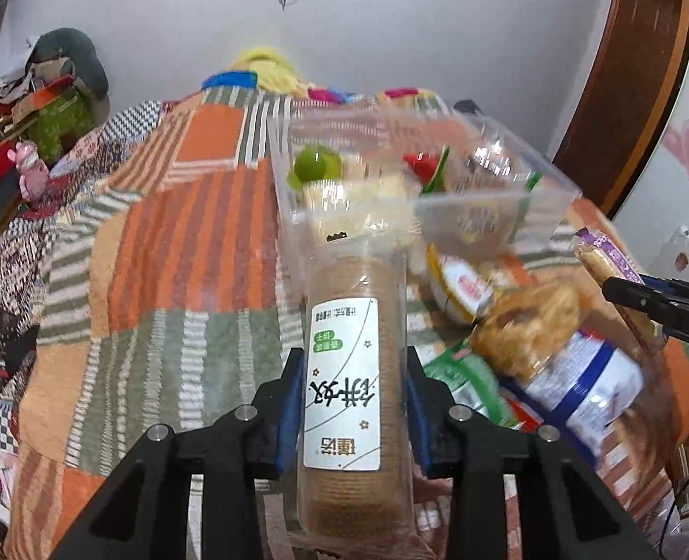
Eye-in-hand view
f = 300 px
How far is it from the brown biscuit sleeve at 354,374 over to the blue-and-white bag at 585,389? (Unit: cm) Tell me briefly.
I get 13.0 cm.
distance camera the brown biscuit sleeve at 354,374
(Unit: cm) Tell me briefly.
9.3 cm or so.
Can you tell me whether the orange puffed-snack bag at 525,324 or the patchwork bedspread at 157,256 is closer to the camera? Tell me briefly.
I'd say the orange puffed-snack bag.
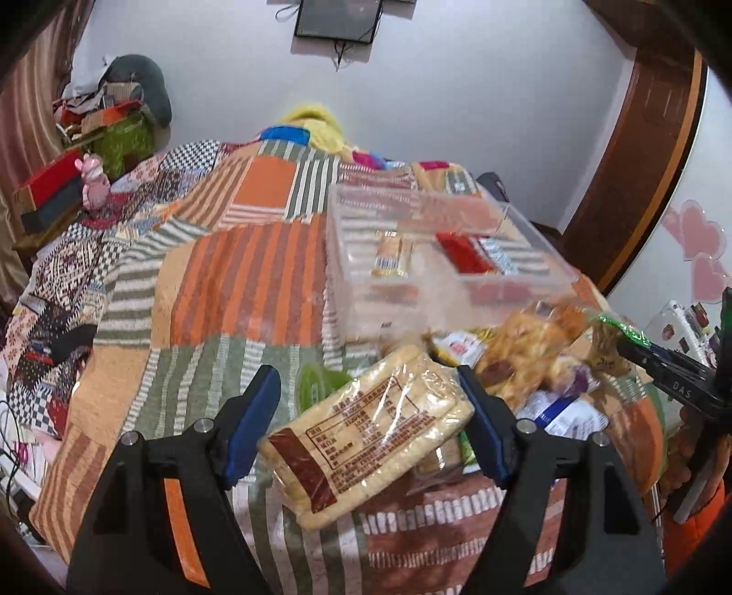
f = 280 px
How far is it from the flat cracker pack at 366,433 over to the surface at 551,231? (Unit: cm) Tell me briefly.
I get 257.1 cm.
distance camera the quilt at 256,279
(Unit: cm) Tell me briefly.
27.3 cm or so.
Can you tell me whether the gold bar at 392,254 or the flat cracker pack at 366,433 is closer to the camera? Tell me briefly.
I'd say the flat cracker pack.
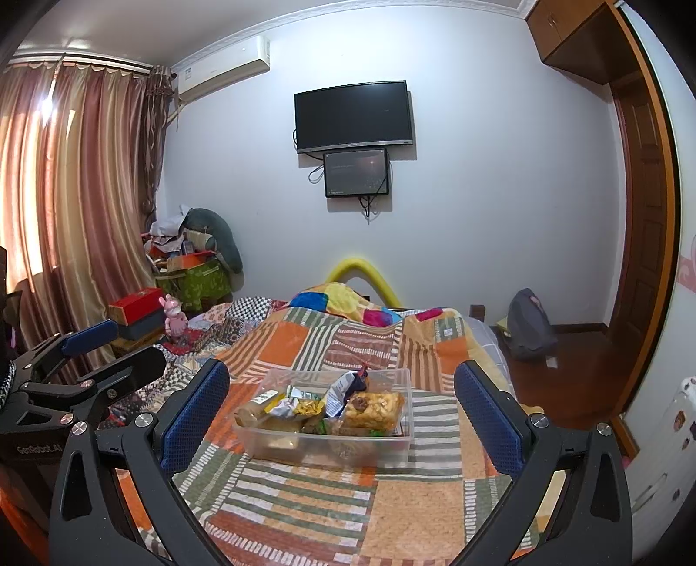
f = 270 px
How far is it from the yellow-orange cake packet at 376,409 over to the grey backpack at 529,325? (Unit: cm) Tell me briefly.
I get 148.5 cm.
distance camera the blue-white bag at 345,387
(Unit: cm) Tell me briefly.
36.8 cm or so.
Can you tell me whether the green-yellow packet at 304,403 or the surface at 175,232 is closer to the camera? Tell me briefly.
I'd say the green-yellow packet at 304,403.
